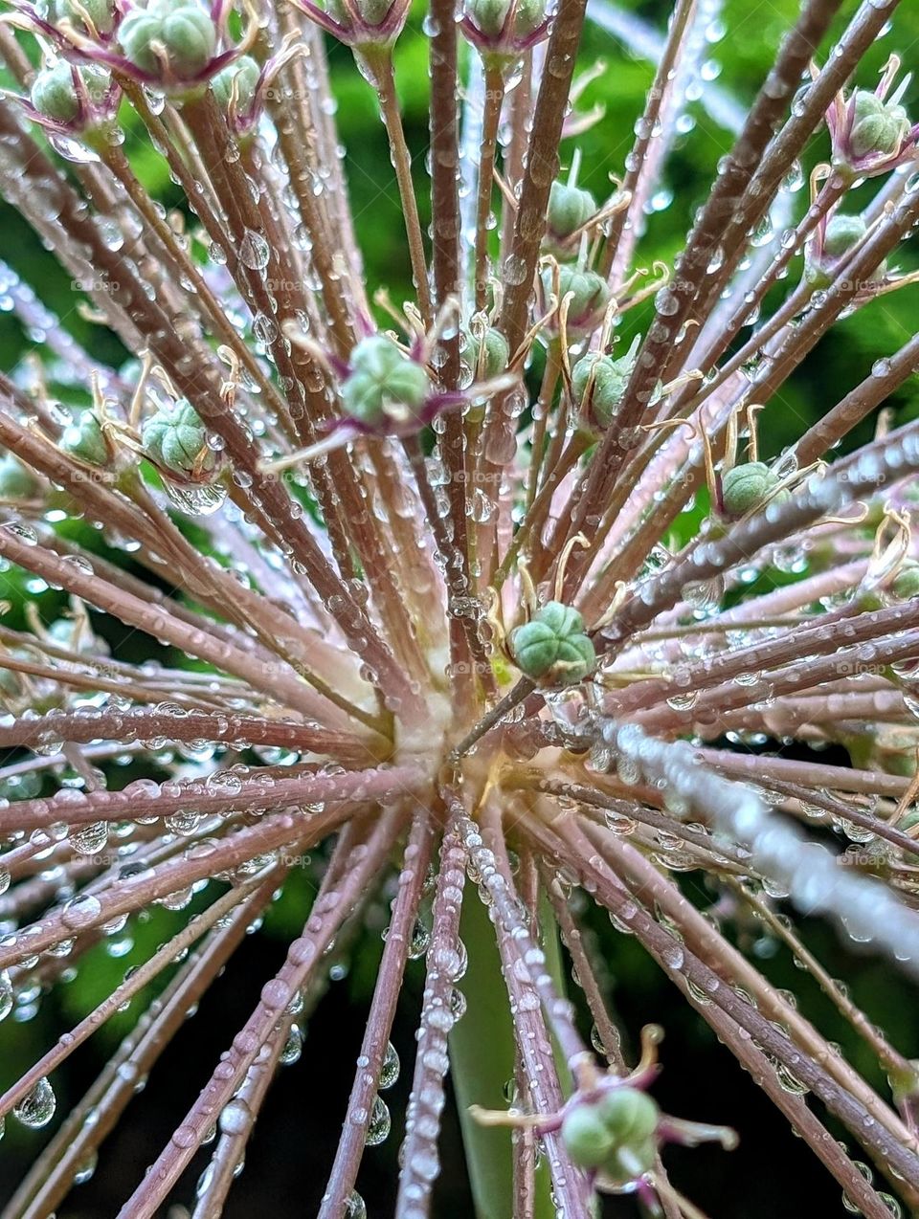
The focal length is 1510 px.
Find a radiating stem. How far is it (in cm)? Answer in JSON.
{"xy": [401, 172], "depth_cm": 15.3}
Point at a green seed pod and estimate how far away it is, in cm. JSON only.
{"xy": [383, 383], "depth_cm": 11.7}
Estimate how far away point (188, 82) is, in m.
0.12
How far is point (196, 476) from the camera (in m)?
0.14
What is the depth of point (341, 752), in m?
0.17
